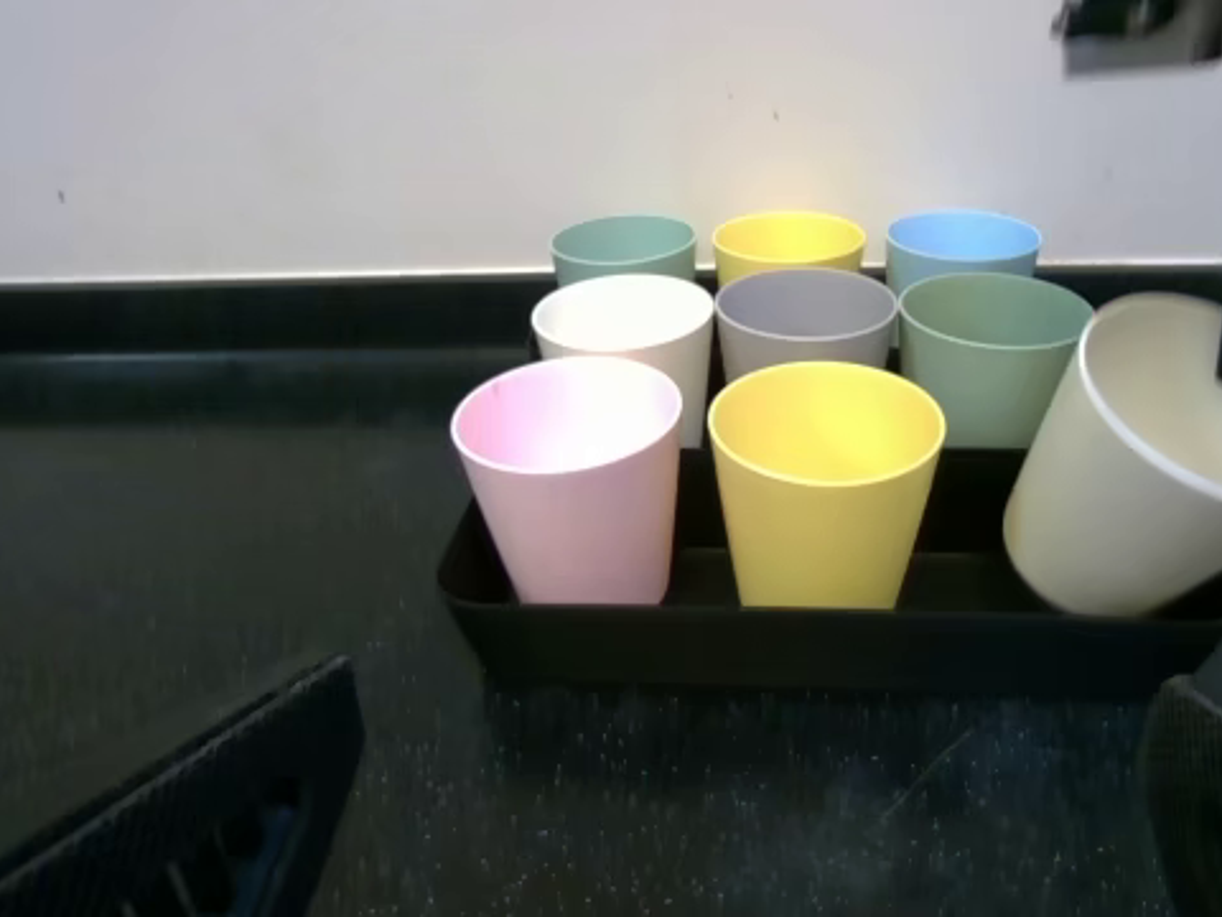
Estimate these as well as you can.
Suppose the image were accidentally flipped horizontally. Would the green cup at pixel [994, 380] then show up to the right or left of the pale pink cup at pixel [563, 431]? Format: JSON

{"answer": "left"}

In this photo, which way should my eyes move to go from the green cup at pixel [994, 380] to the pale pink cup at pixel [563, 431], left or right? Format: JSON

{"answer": "left"}

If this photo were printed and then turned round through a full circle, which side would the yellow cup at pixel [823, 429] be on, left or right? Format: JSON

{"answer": "right"}

